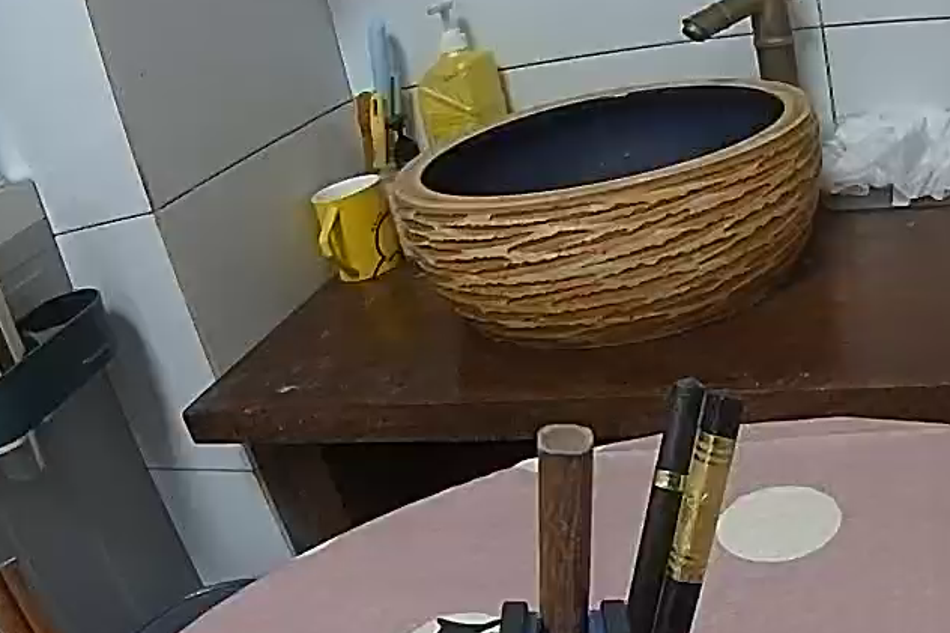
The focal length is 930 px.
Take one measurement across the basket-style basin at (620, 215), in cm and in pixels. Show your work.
Real size ≈ 34.7 cm
Edges: (403, 246), (818, 190)
Size in pixels = sqrt((818 - 403)^2 + (246 - 190)^2) = 419 px
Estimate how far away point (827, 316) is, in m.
0.72
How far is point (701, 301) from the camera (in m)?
0.72
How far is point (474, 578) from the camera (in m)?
0.53
